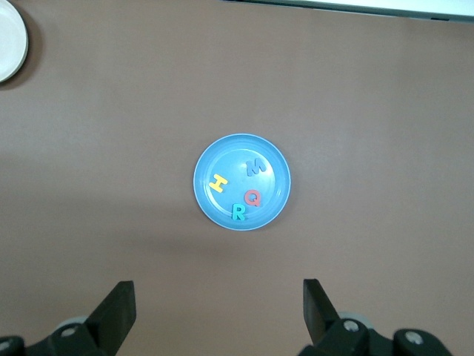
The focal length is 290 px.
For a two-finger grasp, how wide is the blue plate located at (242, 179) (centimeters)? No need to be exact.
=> 20
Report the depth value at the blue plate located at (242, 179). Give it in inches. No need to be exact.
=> 24
